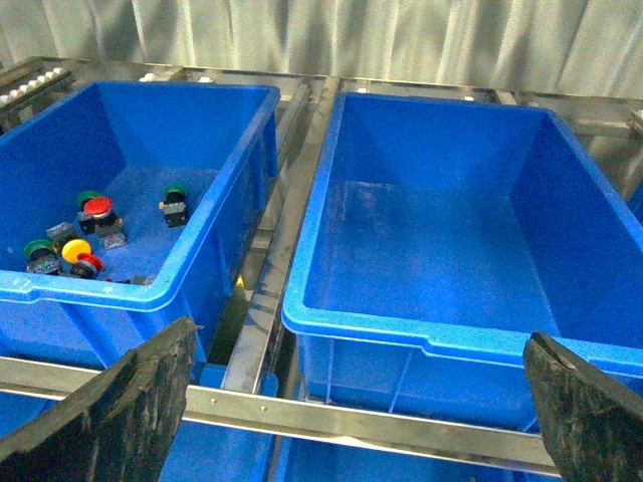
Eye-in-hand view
(1) How far in front of the end effector tip, along its axis, is the crate located at column 90, row 291, in cm?
Solution: 19.9
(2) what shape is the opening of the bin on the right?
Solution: It's roughly rectangular with rounded corners.
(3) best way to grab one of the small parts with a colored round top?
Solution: Pinch it by the sides, gently.
(4) How far do I shift left or right to line up with the crate located at column 90, row 291, in cm? Positive means right.
Solution: -20.5
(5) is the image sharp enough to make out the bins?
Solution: Yes, the bins are clear and their edges are easy to see.
